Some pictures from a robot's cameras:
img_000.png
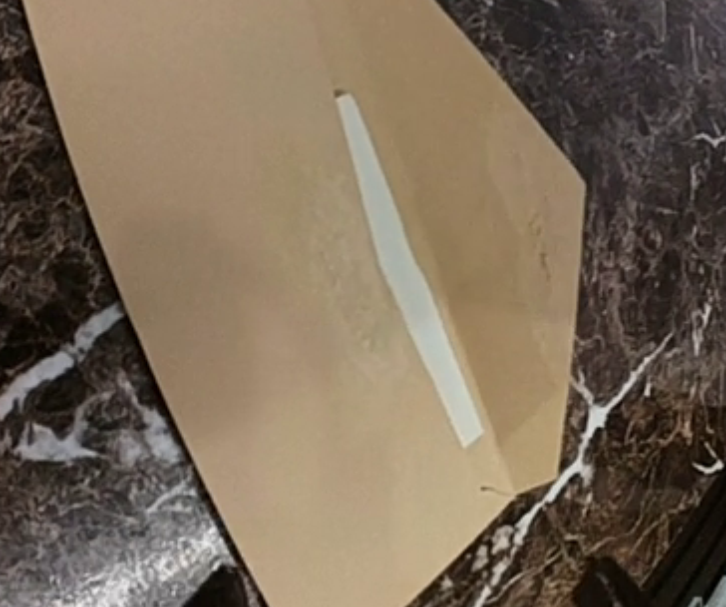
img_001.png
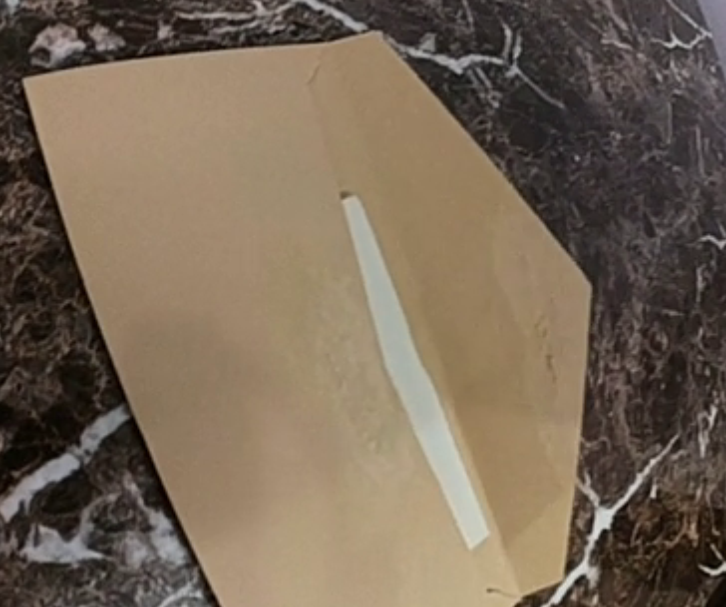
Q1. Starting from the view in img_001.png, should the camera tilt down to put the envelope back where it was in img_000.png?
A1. Yes.

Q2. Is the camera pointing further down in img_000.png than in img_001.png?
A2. Yes.

